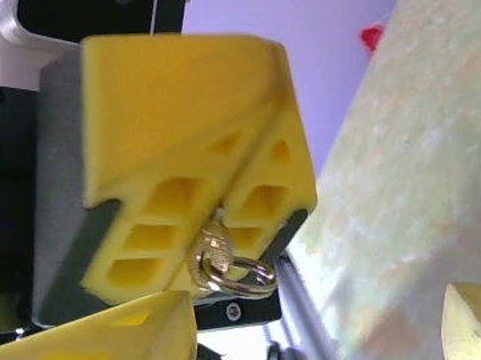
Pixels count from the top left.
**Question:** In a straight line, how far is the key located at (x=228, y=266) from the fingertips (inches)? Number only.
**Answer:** 1.1

